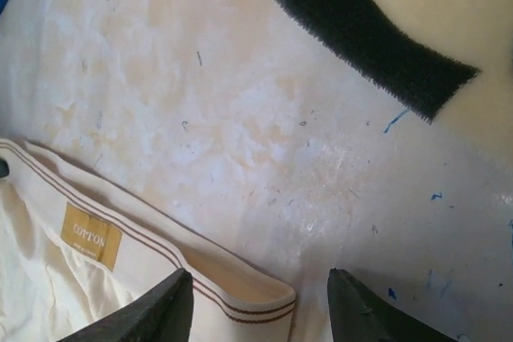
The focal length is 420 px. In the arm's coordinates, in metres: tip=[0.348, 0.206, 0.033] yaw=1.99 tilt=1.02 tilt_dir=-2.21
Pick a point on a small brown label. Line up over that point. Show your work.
Small brown label: pixel (90, 233)
Going straight down, the gripper lands at: (295, 271)
Error right in the image: about -0.138 m
Error up in the image: about 0.009 m
Image right, in the arm's axes = (cos(yaw), sin(yaw)) = (cos(1.99), sin(1.99)) = (-0.407, 0.913)
Image up, in the arm's axes = (-sin(yaw), cos(yaw)) = (-0.913, -0.407)
Move = error right * image right + error up * image up = -0.138 * (-0.407, 0.913) + 0.009 * (-0.913, -0.407) = (0.048, -0.130) m
Goal = tip + move = (0.348, 0.206) + (0.048, -0.130) = (0.396, 0.076) m
Length of the move = sqrt(0.048^2 + (-0.130)^2) = 0.139 m
Lined up before moving (within 0.02 m)? 0.139 >= 0.02, so no
